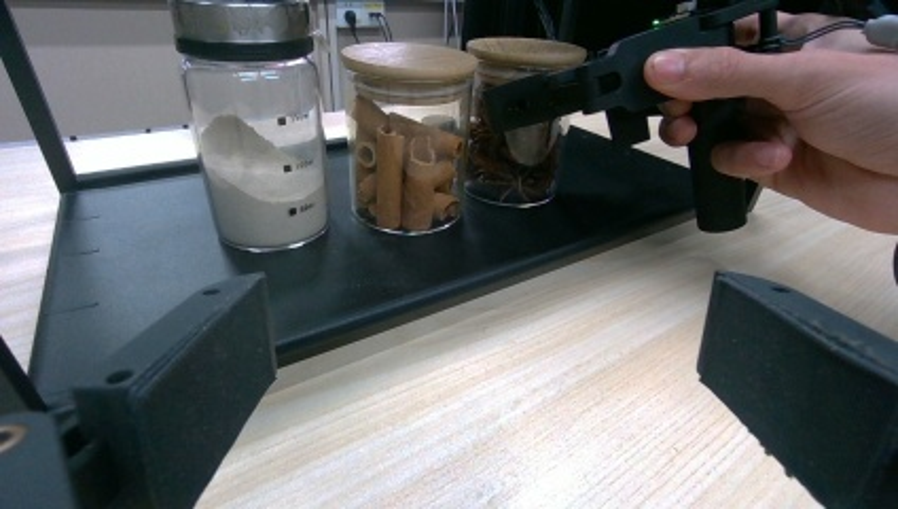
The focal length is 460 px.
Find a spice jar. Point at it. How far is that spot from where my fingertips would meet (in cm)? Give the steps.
Where the fingertips would meet: at (487, 285), depth ≈ 11.4 cm
Spice jar: at (409, 79), depth ≈ 22.5 cm
Forward = object depth − fingertip depth = 22.5 − 11.4 = 11.1 cm
Right of the fingertips ≈ -2.9 cm
Down from the fingertips ≈ -9.3 cm
Distance = √(forward² + right² + down²) = √(11.1² + (-2.9)² + (-9.3)²) = 14.8 cm
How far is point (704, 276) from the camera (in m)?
0.256
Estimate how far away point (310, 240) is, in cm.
24.7
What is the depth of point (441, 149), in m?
0.250
